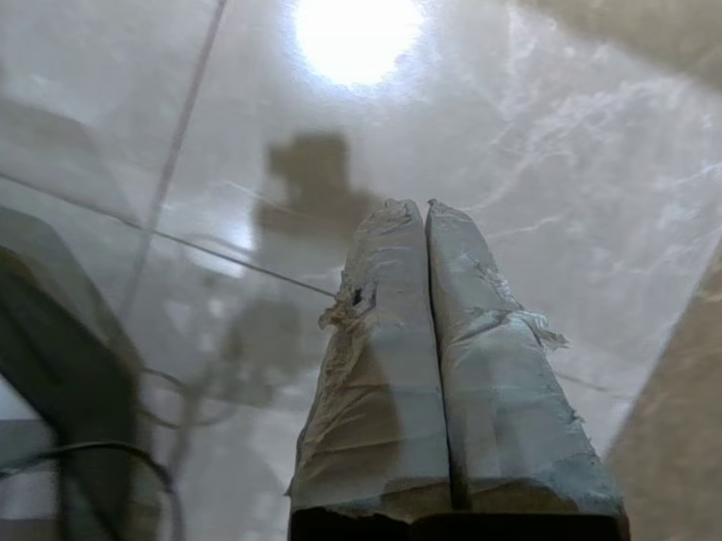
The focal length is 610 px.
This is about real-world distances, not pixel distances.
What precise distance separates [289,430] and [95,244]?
0.279 m

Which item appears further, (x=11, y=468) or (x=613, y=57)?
(x=613, y=57)

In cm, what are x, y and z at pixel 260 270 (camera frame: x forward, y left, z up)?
(62.4, 10.2, 0.1)

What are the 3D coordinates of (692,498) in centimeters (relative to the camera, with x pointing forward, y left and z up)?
(56.0, -30.5, -21.0)

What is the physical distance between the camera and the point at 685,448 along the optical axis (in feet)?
1.928

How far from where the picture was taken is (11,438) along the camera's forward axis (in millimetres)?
422

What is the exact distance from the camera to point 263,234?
2.019 ft

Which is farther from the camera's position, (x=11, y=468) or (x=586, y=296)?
(x=586, y=296)

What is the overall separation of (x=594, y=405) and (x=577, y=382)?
0.108 ft

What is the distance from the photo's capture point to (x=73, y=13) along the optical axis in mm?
539

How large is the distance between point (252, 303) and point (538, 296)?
0.300 metres

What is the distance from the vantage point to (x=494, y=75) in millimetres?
586

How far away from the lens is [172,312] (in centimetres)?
63.3

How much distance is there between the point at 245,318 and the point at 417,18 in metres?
0.342

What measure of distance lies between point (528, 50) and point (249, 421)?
18.73 inches

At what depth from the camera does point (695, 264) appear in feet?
2.107

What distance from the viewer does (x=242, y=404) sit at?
660 mm

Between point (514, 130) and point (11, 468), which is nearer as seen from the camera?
point (11, 468)

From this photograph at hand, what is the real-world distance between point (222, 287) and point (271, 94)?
0.651 feet

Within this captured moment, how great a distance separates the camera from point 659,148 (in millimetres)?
611

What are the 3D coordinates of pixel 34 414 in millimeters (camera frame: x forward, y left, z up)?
(425, 226, -99)
